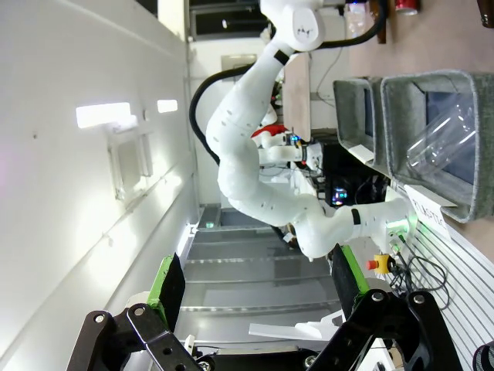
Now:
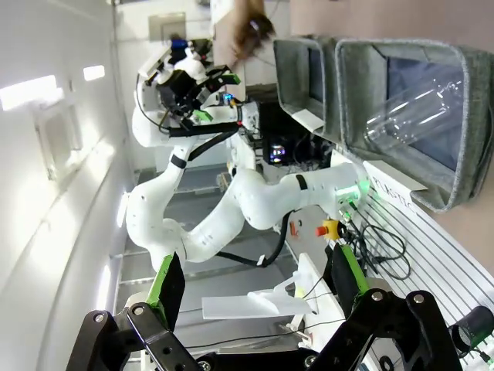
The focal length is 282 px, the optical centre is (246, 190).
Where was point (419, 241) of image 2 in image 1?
[459, 270]
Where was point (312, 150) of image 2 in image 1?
[374, 194]
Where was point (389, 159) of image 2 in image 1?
[428, 184]
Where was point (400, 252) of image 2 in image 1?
[441, 282]
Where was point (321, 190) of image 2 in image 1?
[373, 222]
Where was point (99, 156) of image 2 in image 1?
[168, 185]
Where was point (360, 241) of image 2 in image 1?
[406, 274]
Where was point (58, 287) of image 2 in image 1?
[109, 299]
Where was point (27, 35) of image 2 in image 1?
[104, 62]
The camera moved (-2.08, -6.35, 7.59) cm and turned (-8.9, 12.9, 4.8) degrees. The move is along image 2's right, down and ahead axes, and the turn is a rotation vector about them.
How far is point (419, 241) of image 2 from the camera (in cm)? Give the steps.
In image 1: (459, 270)
Lens distortion: too large to triangulate
Depth by eye ≈ 63.1 cm
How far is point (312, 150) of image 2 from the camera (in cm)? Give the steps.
In image 1: (374, 194)
Lens distortion: too large to triangulate
Depth by eye ≈ 258.8 cm
